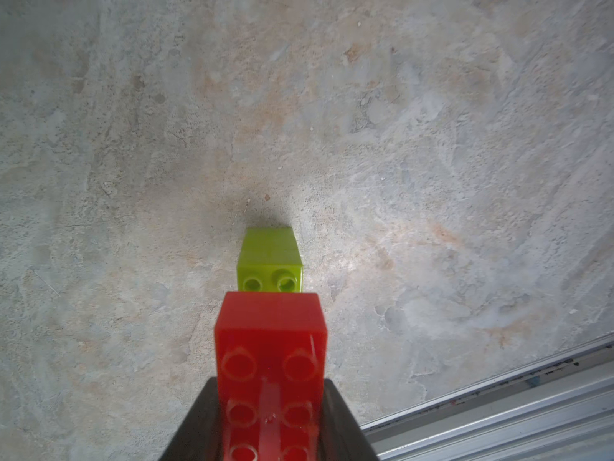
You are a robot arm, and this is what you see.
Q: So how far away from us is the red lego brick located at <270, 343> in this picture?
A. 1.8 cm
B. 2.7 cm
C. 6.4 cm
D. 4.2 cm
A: C
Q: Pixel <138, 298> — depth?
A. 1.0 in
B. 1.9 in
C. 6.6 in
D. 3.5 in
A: C
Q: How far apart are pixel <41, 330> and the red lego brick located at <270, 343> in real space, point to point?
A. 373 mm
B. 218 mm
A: B
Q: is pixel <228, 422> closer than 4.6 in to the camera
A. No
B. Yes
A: B
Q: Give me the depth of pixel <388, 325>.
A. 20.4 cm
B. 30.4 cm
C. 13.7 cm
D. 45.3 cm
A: A
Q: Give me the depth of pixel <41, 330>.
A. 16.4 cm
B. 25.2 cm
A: A
